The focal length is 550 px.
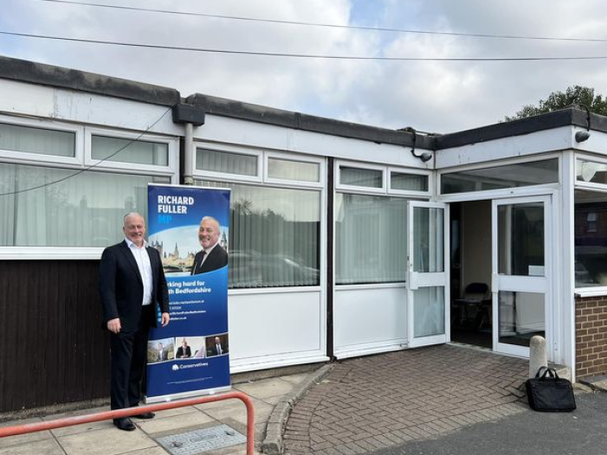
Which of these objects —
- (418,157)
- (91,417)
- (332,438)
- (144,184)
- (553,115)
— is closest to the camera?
(91,417)

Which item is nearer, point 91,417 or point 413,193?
point 91,417

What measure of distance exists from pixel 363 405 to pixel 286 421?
914mm

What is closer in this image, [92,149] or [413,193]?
[92,149]

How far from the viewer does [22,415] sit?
4749 millimetres

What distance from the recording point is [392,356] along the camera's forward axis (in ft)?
24.0

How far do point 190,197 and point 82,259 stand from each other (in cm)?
116

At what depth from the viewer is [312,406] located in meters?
5.24

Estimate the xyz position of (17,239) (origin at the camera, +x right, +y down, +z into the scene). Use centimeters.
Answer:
(-258, 11, 490)

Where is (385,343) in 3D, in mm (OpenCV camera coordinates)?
(1120, 1588, 7479)

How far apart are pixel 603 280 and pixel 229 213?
4974mm

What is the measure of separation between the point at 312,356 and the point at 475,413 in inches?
82.8

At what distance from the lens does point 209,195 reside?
5446 mm

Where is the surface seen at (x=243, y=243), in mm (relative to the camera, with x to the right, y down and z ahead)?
(-691, 185, 6312)

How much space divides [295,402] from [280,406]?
36cm

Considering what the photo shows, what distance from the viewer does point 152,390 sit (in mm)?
5031

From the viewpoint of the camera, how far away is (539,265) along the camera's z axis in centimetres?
685

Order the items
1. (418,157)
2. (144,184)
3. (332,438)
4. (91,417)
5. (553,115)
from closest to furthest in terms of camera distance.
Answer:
(91,417)
(332,438)
(144,184)
(553,115)
(418,157)

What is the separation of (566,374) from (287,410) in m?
3.41

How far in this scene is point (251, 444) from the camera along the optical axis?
381 centimetres

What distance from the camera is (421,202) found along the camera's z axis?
25.8 feet

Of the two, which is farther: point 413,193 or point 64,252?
point 413,193

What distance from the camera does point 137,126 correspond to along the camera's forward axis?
17.8 feet
